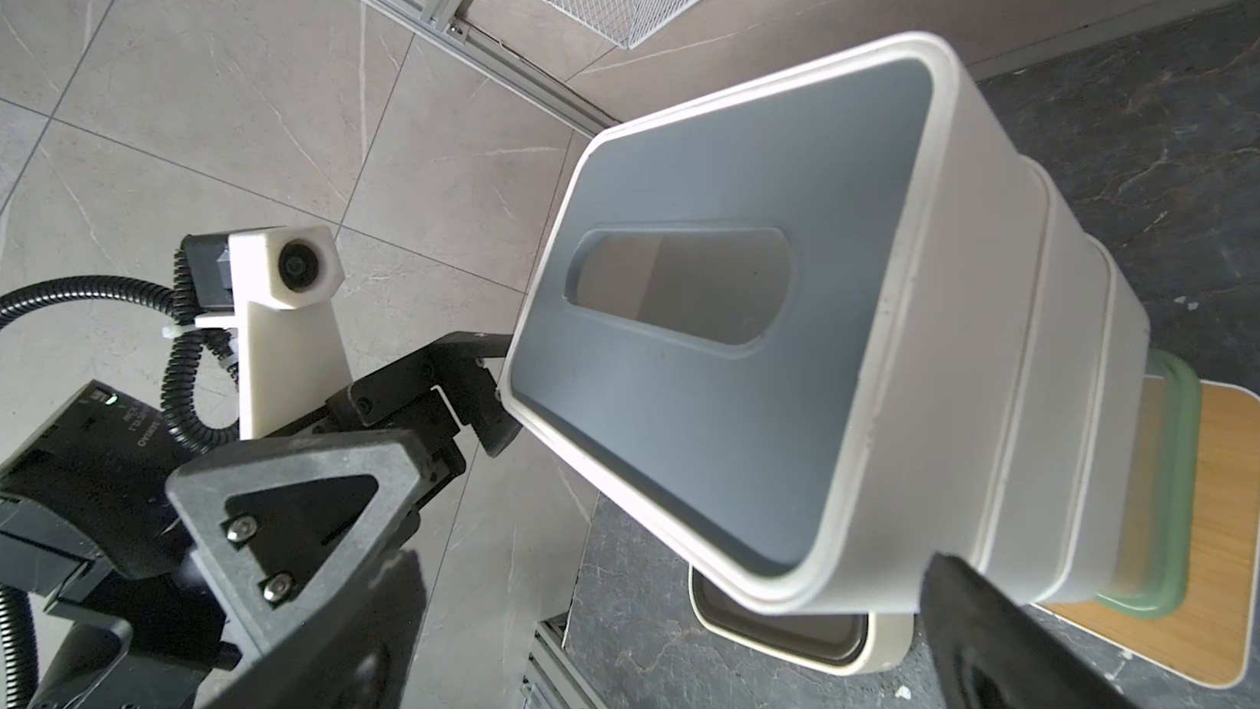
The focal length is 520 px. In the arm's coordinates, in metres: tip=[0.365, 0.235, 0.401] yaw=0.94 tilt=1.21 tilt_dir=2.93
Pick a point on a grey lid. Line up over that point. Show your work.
Grey lid: at (714, 424)
Going straight down, the gripper lands at: (752, 584)
Gap right in the image: about -0.011 m
Gap up in the image: about 0.033 m
Image right, in the arm's axes = (cos(yaw), sin(yaw)) = (cos(0.94), sin(0.94)) = (0.590, 0.808)
Image up, in the arm's axes = (-sin(yaw), cos(yaw)) = (-0.808, 0.590)
Move = gap right * image right + gap up * image up = -0.011 * (0.590, 0.808) + 0.033 * (-0.808, 0.590) = (-0.033, 0.011) m
Target = tip + move = (0.365, 0.235) + (-0.033, 0.011) = (0.332, 0.246) m
Length of the move = sqrt((-0.033)^2 + 0.011^2) = 0.035 m
Already lined up (within 0.02 m)? 0.035 >= 0.02, so no
